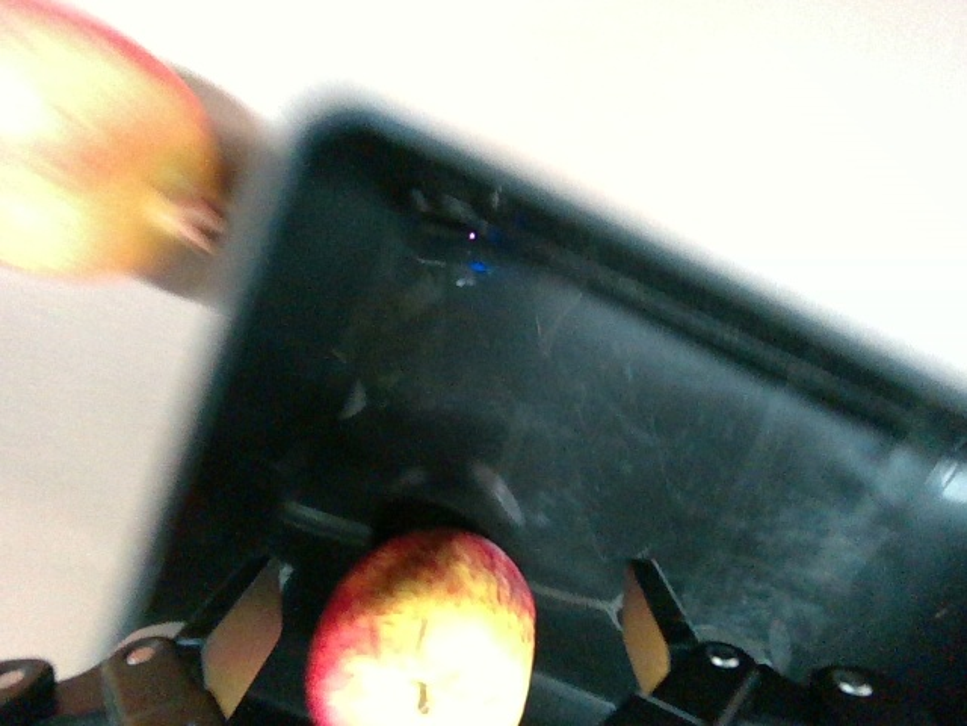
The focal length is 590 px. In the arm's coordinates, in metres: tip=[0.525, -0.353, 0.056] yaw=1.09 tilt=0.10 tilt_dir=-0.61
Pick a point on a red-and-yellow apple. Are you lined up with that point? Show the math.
Red-and-yellow apple: at (423, 636)
Where the gripper would land: (455, 561)
Gap right in the picture ≈ -0.008 m
Gap up in the picture ≈ -0.011 m
Picture right, in the arm's axes = (cos(yaw), sin(yaw)) = (cos(1.09), sin(1.09)) = (0.462, 0.887)
Picture up, in the arm's axes = (-sin(yaw), cos(yaw)) = (-0.887, 0.462)
Move = gap right × picture right + gap up × picture up = -0.008 × (0.462, 0.887) + (-0.011) × (-0.887, 0.462) = (0.006, -0.012) m
New position = tip + move = (0.525, -0.353) + (0.006, -0.012) = (0.531, -0.365) m
Length of the move = √(0.006² + (-0.012)²) = 0.013 m
Lined up (within 0.02 m)? 0.013 < 0.02, so yes
